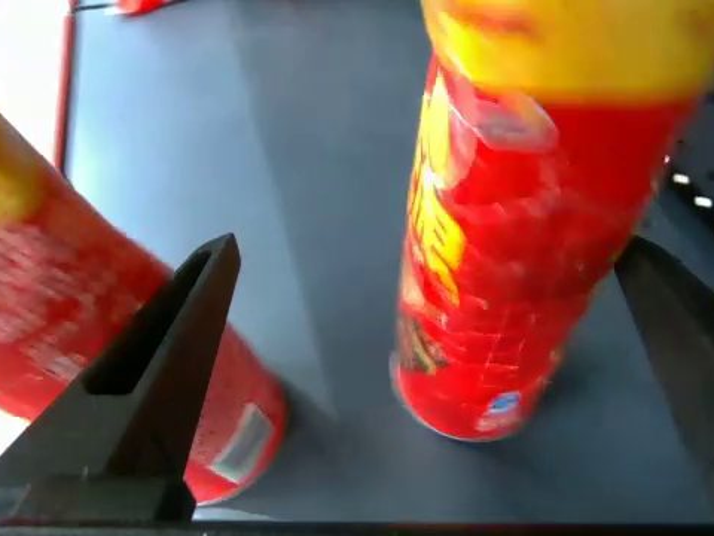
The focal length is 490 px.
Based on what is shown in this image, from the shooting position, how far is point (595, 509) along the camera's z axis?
19.9cm

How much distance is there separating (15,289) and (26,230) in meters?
0.013

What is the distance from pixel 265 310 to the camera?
0.863 feet

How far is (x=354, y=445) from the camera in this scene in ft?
0.720

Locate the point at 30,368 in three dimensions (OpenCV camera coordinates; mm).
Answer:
(-73, 22, 112)

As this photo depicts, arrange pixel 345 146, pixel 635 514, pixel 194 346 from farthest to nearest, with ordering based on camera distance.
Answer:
pixel 345 146 > pixel 635 514 > pixel 194 346

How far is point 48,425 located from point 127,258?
60mm

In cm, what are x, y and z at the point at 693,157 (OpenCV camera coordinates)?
(16.0, -5.3, 21.9)

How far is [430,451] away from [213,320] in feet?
0.476

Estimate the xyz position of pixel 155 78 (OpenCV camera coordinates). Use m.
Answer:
(-0.155, -0.147, 0.383)

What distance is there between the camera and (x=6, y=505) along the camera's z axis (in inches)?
2.61

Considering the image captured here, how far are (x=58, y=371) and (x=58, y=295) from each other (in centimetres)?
1.9

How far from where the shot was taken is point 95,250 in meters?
0.118

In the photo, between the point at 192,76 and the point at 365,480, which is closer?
the point at 365,480

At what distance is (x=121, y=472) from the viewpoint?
0.233 feet

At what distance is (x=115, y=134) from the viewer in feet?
1.130

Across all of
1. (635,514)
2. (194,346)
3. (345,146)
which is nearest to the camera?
(194,346)

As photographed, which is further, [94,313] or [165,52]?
[165,52]

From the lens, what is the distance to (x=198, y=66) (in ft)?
1.292

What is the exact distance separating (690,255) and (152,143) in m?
0.329

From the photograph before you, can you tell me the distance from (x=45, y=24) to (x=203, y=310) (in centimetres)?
45.1

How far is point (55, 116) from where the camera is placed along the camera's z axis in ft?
1.155

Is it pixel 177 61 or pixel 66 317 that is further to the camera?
pixel 177 61
